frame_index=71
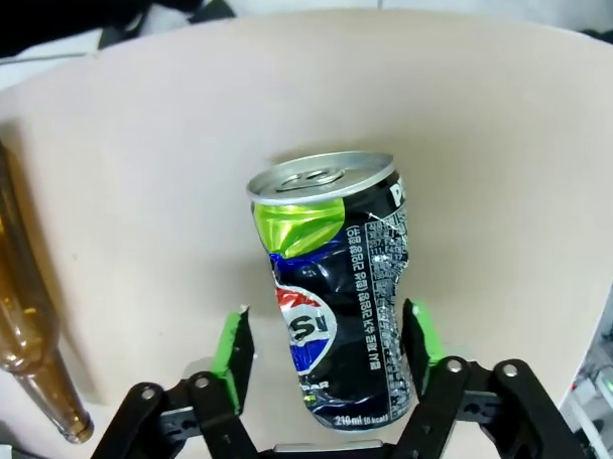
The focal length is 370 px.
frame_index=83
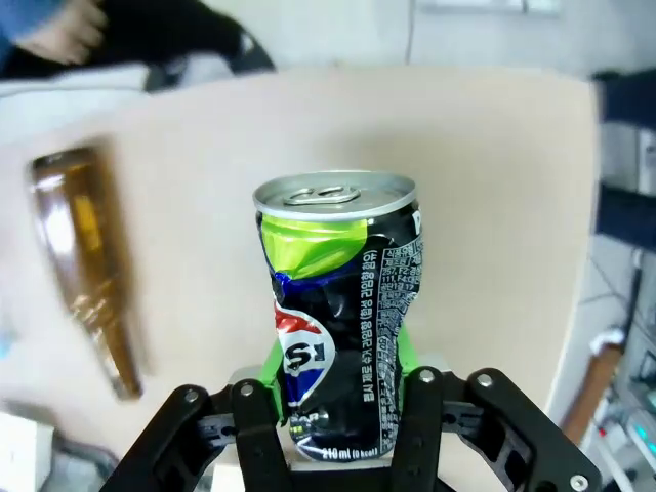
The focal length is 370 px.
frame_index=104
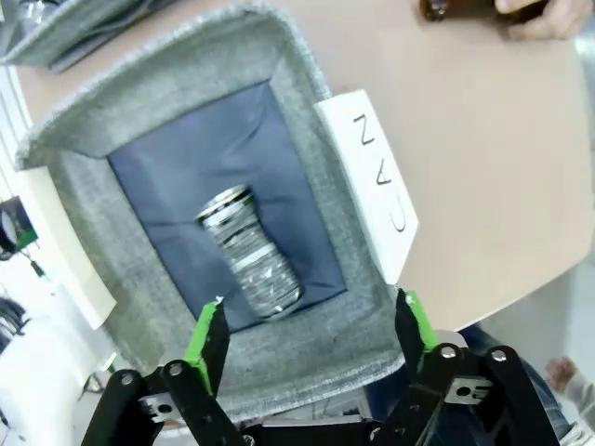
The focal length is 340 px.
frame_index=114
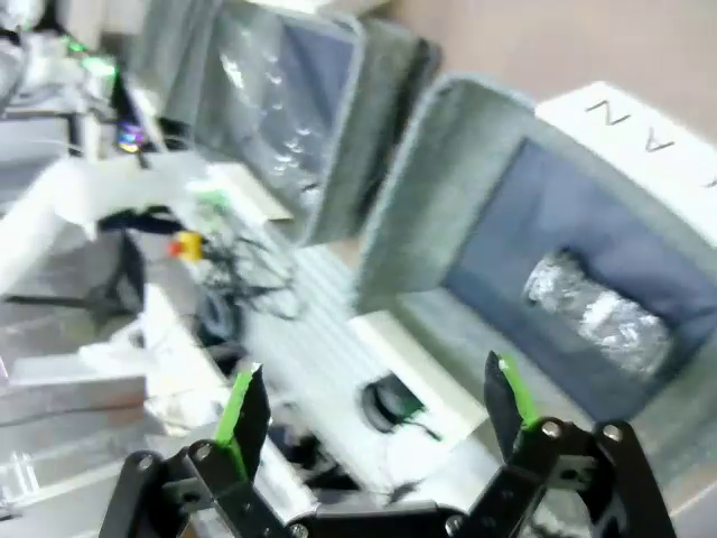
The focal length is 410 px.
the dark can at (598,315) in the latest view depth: 9.9 in
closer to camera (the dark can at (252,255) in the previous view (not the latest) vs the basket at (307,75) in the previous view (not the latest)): The basket
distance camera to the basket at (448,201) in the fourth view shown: 13.4 in
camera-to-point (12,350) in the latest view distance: 102.3 in
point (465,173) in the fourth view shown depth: 12.7 in
